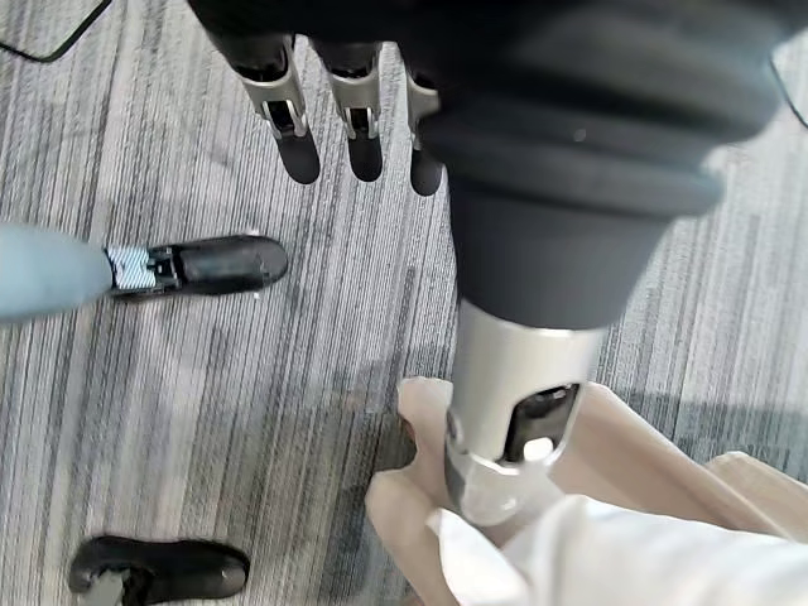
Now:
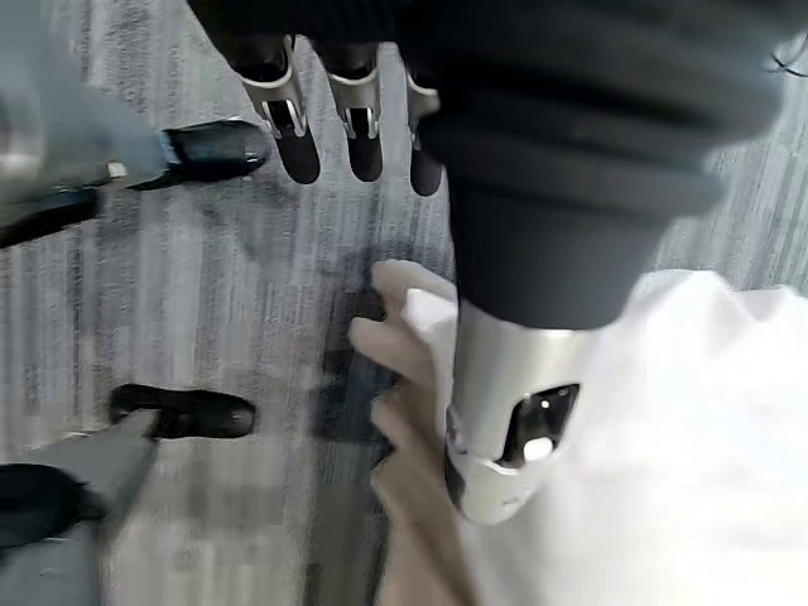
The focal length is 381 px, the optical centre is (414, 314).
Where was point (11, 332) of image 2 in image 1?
out of view
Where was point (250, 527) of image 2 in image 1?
out of view
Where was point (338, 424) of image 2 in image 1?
[350, 579]
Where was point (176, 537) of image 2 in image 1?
out of view
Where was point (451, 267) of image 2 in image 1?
hidden
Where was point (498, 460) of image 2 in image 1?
on the gripper
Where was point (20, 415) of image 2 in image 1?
out of view
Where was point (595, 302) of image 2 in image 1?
on the gripper
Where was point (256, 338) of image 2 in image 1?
[259, 474]
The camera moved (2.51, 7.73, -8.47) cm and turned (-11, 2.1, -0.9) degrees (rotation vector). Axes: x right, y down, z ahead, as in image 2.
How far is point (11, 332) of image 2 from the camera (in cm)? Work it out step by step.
Match in image 1: out of view, so can't triangulate
Depth by eye ~ 59.0 cm
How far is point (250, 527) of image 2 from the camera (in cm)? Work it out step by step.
Match in image 1: out of view, so can't triangulate
Depth by eye ~ 75.5 cm
